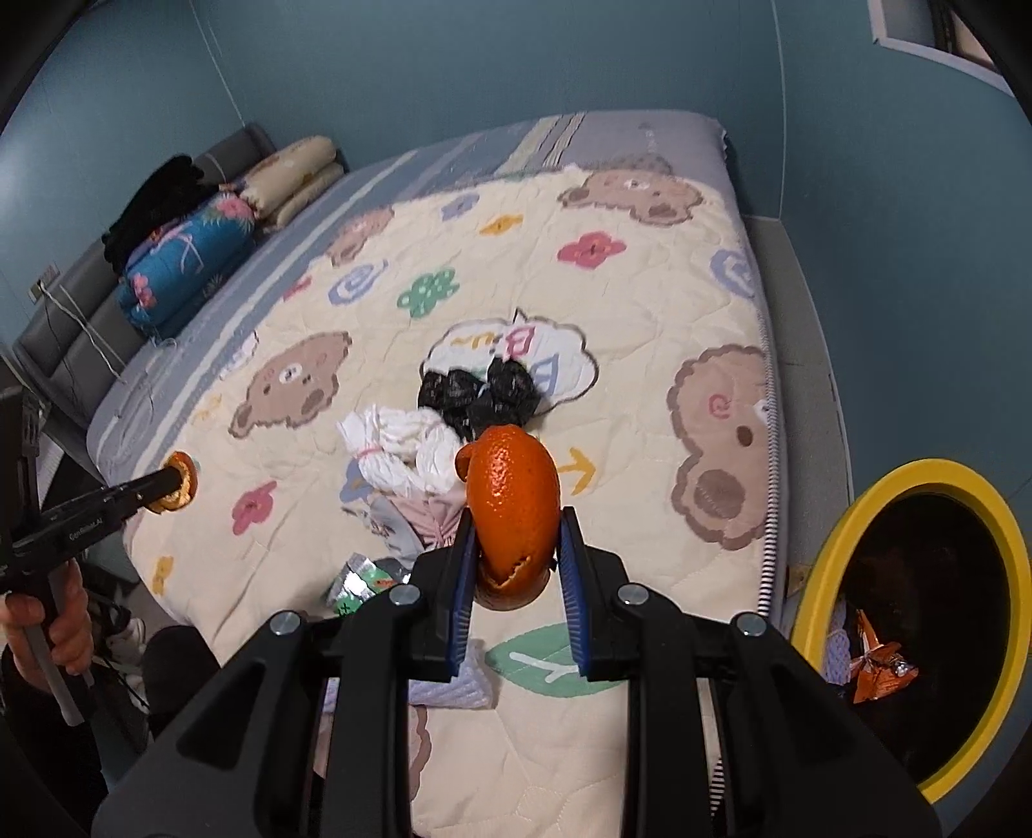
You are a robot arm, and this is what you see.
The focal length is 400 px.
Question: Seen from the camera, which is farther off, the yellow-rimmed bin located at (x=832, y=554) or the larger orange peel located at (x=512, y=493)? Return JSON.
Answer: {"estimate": "yellow-rimmed bin"}

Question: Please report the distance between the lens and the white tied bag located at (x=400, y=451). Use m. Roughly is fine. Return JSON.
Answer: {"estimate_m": 0.34}

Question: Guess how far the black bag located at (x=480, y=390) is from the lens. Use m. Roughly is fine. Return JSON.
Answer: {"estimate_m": 0.35}

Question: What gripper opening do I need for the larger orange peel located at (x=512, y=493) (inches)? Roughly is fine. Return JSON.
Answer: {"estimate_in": 1}

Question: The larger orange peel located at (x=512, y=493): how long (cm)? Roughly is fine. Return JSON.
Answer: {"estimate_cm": 5}

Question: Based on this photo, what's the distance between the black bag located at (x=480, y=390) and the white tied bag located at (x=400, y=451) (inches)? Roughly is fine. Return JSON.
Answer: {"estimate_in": 4}

